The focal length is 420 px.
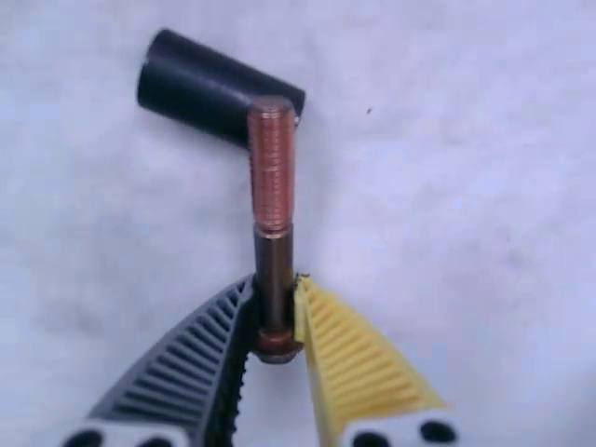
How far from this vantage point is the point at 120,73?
4.18 inches

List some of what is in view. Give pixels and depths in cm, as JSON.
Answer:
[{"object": "copper bolt", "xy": [271, 186], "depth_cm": 9.8}, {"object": "black sleeve", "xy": [201, 83], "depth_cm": 9.5}]

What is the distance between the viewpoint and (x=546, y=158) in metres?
0.120

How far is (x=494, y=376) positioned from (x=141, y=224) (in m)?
0.133

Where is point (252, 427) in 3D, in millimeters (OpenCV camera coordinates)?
(-18, 77, 160)

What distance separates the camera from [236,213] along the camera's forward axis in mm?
123

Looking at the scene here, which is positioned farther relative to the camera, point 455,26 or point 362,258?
point 362,258

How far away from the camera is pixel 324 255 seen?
130mm

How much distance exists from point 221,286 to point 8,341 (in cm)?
7.4

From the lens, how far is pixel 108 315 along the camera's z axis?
0.136m

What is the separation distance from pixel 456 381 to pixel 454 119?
0.312 feet

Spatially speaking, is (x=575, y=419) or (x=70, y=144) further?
(x=575, y=419)

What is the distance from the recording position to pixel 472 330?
14.4 centimetres

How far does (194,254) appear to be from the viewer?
0.128 metres

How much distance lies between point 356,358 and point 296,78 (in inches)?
2.78

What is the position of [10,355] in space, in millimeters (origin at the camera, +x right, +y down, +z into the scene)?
(-97, 44, 141)

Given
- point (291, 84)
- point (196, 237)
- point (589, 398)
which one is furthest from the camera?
point (589, 398)

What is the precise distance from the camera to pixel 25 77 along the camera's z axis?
0.105 m
